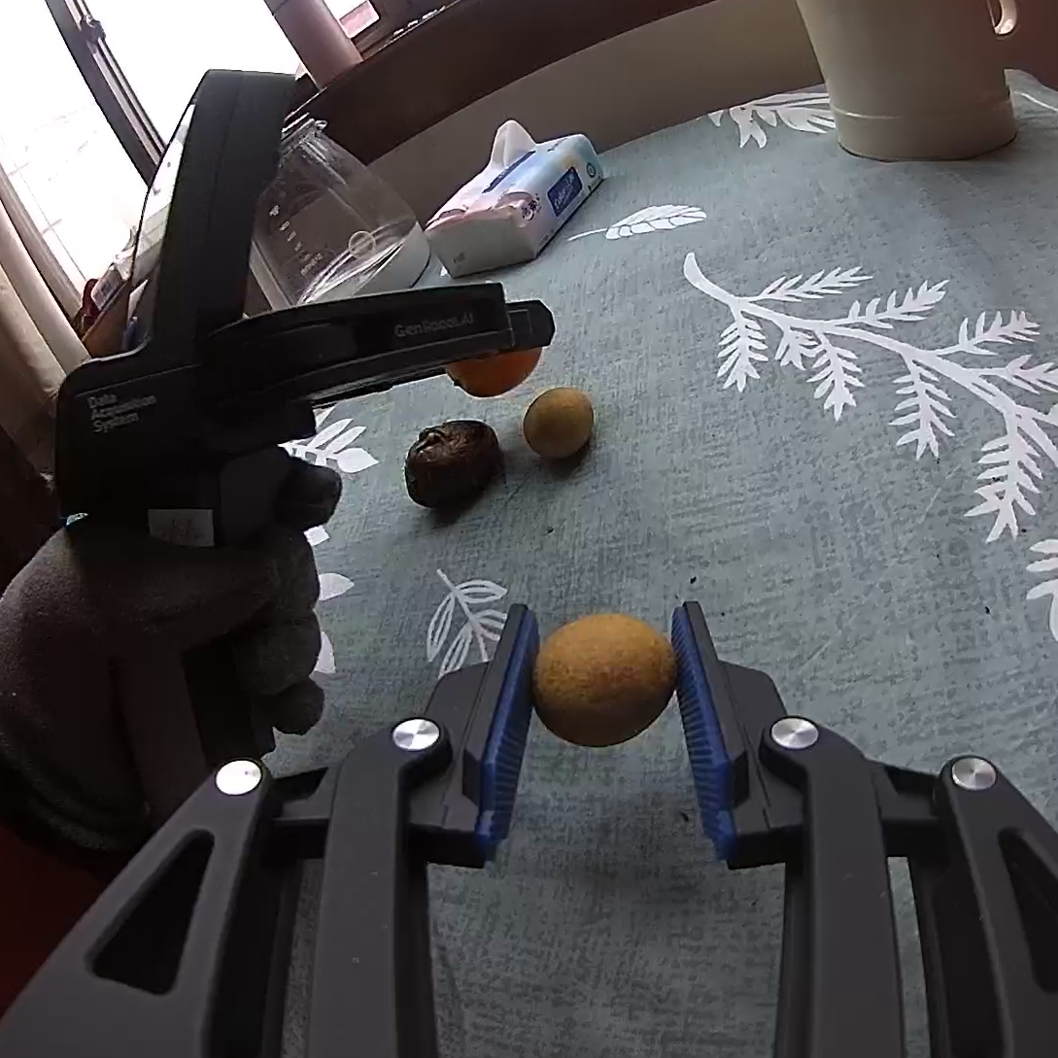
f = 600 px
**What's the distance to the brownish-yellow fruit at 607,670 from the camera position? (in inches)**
That's 3.9 in.

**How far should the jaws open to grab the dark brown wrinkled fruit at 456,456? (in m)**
It's about 0.040 m across.

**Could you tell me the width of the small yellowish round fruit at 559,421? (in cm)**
I'd estimate 2.6 cm.

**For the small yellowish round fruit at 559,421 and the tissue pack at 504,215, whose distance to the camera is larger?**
It's the tissue pack.

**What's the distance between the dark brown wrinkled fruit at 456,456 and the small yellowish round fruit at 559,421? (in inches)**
1.8 in

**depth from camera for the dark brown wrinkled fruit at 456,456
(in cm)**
The dark brown wrinkled fruit at 456,456 sits about 23.3 cm away.

